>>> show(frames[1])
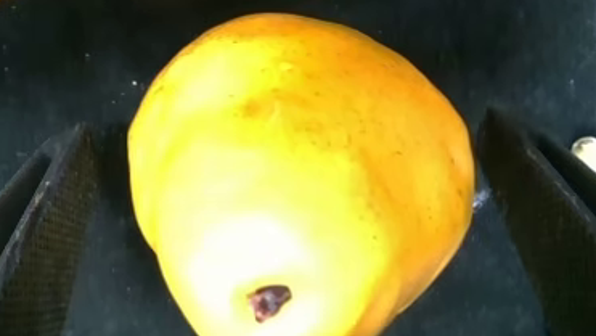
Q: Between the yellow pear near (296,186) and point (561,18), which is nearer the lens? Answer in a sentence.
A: Comparing how far point (561,18) and the yellow pear near (296,186) are from the camera, the nearer is the yellow pear near (296,186).
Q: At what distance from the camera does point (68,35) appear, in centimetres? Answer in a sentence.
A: In camera coordinates, point (68,35) has a depth of 12.1 centimeters.
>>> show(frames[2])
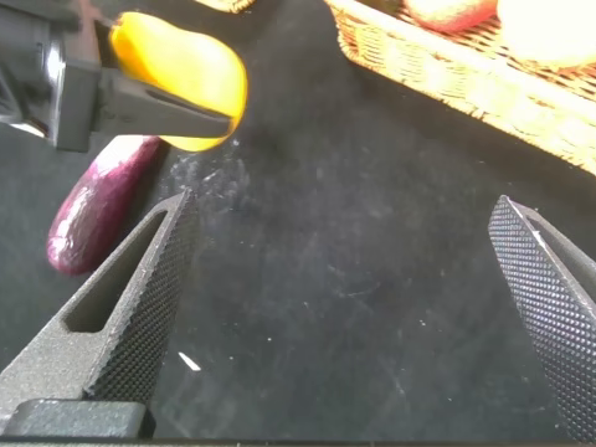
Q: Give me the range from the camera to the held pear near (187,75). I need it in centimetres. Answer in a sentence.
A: Along the camera's viewing axis, the held pear near (187,75) is 24.4 centimeters out.
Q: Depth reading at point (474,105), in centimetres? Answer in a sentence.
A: The z-distance from the camera to point (474,105) is 26.5 centimeters.
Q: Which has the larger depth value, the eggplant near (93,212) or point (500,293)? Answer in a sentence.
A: Ranking the eggplant near (93,212) and point (500,293) by depth, the farther comes out as the eggplant near (93,212).
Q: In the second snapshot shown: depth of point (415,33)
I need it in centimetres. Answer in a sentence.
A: The camera sees point (415,33) at a depth of 23.0 centimeters.
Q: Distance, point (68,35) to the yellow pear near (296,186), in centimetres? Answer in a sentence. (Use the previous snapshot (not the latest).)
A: In the real scene, point (68,35) and the yellow pear near (296,186) are separated by 8.6 centimeters, point to point.
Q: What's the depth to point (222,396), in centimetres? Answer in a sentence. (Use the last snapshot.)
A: The camera is separated from point (222,396) by 30.2 centimeters.
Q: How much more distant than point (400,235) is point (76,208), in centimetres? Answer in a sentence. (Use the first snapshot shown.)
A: Seen from the camera, point (76,208) lies further off than point (400,235) by about 3.7 centimeters.
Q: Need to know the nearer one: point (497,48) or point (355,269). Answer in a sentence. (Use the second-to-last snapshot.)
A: Comparing how far point (497,48) and point (355,269) are from the camera, the nearer is point (355,269).
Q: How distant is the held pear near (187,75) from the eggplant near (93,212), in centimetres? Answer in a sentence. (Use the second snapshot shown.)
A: The distance separating the eggplant near (93,212) and the held pear near (187,75) is roughly 15.5 centimeters.
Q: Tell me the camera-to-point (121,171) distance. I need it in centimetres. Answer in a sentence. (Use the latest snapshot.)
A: Seen from the camera, point (121,171) lies at a depth of 33.7 centimeters.
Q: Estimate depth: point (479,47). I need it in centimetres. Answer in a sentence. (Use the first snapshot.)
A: Measured from the camera, point (479,47) is 14.1 centimeters away.
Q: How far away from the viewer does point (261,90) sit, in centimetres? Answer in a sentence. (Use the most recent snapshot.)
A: The camera sees point (261,90) at a depth of 33.9 centimeters.
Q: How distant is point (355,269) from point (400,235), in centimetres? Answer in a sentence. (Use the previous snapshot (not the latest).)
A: distance from point (400,235) to point (355,269) is roughly 1.1 centimeters
